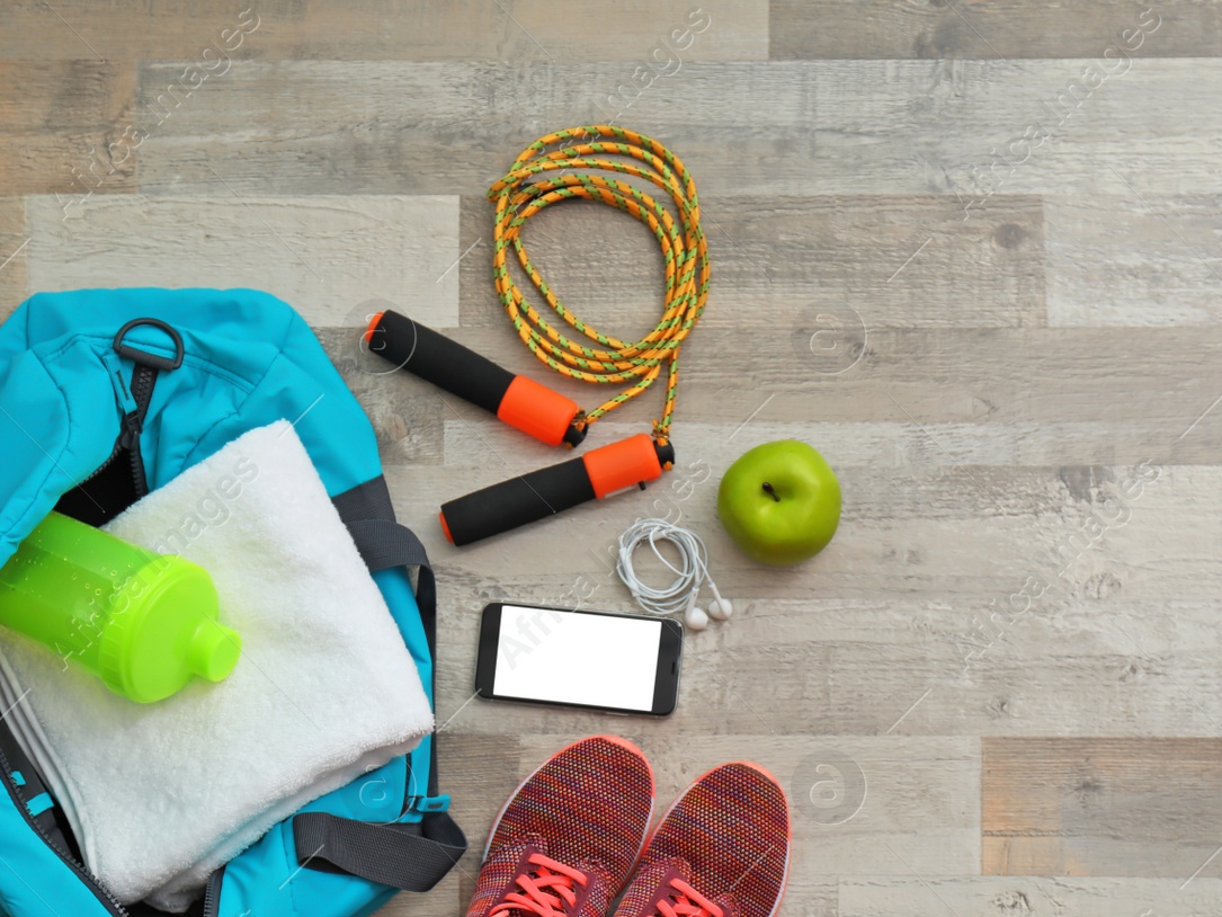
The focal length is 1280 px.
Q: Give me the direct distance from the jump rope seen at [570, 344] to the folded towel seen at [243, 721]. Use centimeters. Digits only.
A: 33.2
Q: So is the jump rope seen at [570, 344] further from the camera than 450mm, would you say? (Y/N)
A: Y
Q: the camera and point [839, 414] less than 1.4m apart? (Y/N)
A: Y
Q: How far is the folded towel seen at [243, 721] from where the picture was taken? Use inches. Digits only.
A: 31.8
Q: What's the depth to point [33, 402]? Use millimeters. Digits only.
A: 796
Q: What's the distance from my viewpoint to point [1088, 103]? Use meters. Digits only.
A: 0.896
